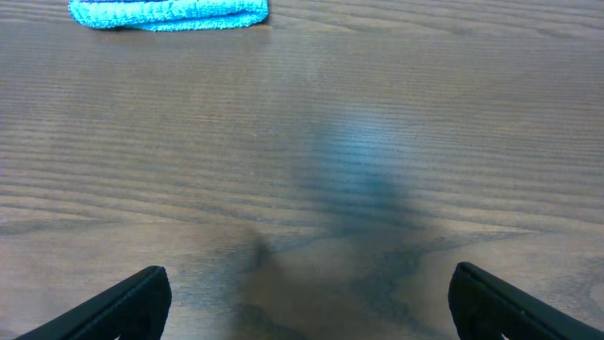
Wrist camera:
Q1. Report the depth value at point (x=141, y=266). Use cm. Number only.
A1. 17.2

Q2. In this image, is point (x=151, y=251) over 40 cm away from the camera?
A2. No.

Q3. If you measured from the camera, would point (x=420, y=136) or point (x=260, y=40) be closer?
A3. point (x=420, y=136)

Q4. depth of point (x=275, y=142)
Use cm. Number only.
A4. 21.3

